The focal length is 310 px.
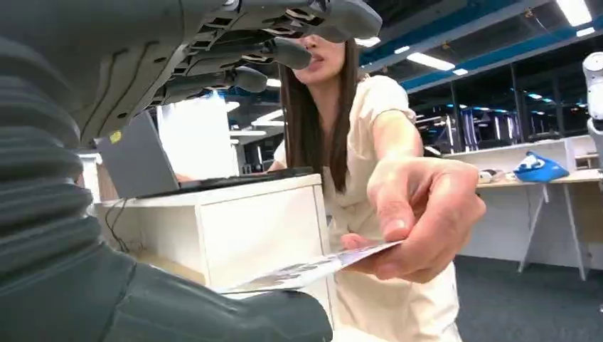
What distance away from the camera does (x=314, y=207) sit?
0.49 meters

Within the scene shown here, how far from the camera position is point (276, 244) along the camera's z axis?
0.45m

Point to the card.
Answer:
[312, 270]

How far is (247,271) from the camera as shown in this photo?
1.386 feet
